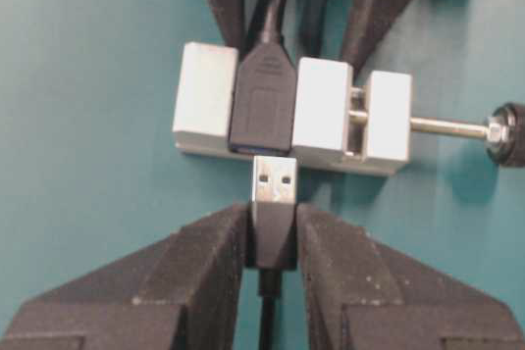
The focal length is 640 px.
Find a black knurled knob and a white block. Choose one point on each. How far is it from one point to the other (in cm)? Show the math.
Black knurled knob: at (522, 118), depth ≈ 16.8 cm
White block: at (202, 120), depth ≈ 16.2 cm
Gap across the image ≈ 8.4 cm
Depth gap = 16.8 - 16.2 = 0.6 cm
Total distance = √(gap across the image² + depth gap²) = √(8.4² + 0.6²) = 8.4 cm
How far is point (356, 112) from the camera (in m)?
0.17
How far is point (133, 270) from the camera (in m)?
0.10
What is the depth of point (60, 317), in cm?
8.1
